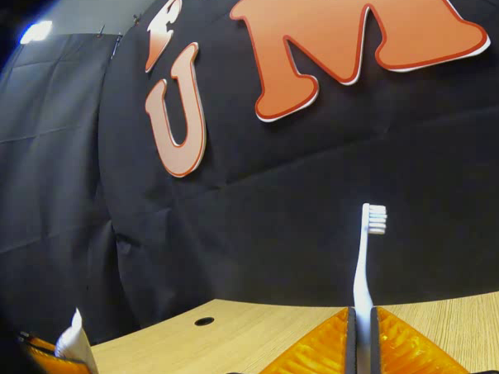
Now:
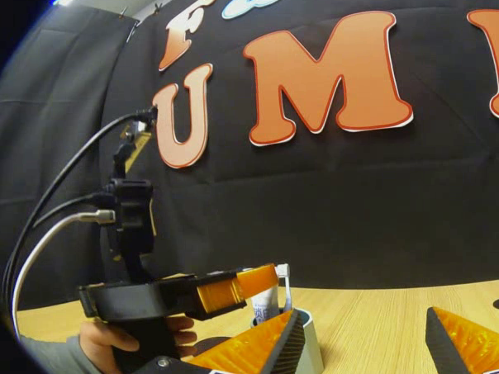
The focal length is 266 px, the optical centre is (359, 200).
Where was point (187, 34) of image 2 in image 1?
[167, 26]
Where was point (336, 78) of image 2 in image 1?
[362, 8]
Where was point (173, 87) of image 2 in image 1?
[161, 83]
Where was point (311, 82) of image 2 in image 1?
[326, 21]
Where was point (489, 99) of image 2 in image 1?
out of view
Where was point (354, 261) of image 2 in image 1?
[440, 265]
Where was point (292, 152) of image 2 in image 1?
[320, 119]
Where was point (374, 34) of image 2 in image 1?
out of view
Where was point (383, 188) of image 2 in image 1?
[471, 151]
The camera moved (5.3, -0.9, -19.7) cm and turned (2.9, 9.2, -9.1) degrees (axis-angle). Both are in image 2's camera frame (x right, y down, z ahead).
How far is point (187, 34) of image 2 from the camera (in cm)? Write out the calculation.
Match in image 1: (167, 26)
Lens distortion: too large to triangulate
Estimated depth ≈ 58.7 cm
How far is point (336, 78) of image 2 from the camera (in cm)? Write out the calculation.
Match in image 1: (362, 8)
Lens distortion: too large to triangulate
Estimated depth ≈ 50.7 cm
